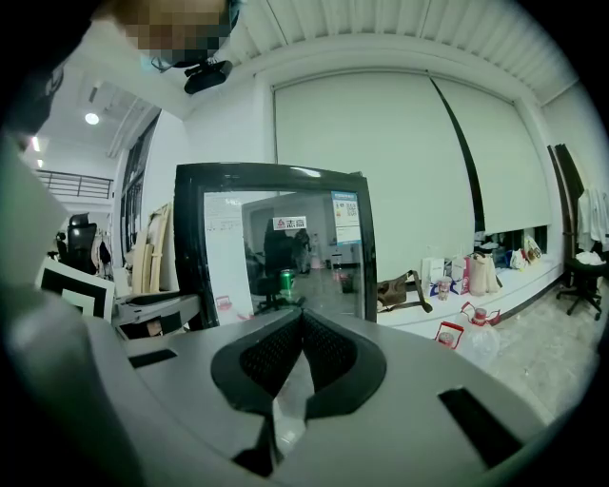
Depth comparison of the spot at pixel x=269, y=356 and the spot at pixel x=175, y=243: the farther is the spot at pixel x=175, y=243.
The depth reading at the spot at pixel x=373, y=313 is 32.8 cm.
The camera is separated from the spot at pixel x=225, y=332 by 7.0 cm.
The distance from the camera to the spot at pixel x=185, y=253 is 16.7 cm.
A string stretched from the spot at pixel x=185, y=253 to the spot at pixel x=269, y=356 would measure 18.3 cm.
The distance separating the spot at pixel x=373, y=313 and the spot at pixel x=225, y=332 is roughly 36.7 cm.
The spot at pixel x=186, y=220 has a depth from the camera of 16.4 cm.
